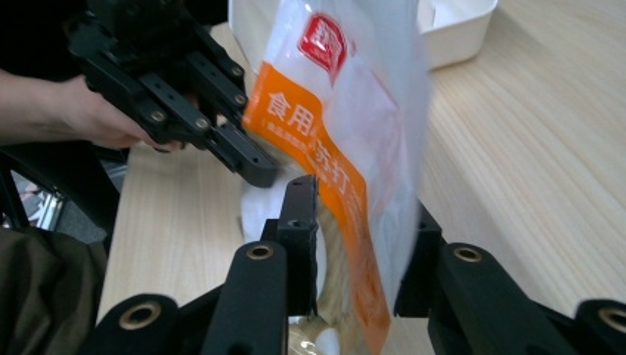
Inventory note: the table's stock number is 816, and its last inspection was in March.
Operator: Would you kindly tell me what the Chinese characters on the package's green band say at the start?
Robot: The band is orange; it starts with 食用.
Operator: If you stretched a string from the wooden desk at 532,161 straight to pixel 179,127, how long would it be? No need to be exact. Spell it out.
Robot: Twenty-five centimetres.
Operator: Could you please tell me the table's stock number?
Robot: 816
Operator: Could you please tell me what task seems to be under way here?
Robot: Two black grippers seem to be holding or handling a plastic package above a table.
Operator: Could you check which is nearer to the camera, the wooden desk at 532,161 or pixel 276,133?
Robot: Pixel 276,133.
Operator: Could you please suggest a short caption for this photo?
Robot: Robot grippers handling a food package
